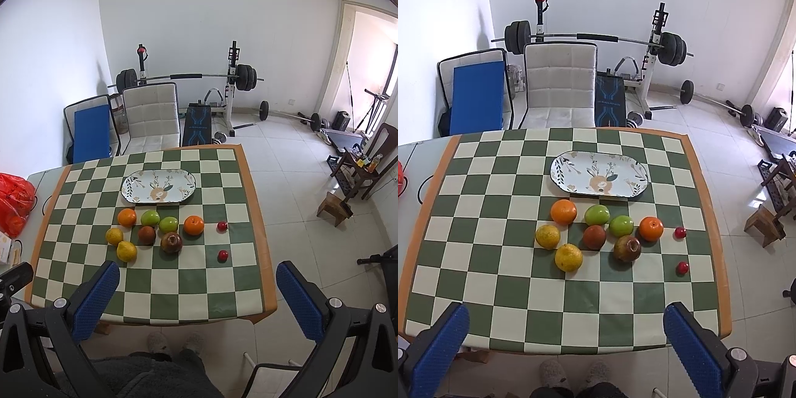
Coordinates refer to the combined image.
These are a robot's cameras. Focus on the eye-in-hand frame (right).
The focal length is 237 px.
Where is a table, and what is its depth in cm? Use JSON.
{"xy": [714, 243], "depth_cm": 57.5}
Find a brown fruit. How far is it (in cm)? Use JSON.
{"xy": [627, 247], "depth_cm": 51.4}
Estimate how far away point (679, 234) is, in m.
0.572
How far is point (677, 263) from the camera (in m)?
0.551
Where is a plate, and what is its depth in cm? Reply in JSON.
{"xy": [599, 173], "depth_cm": 66.1}
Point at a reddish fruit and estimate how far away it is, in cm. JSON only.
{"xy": [594, 237], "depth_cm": 53.1}
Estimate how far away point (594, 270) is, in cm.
54.4
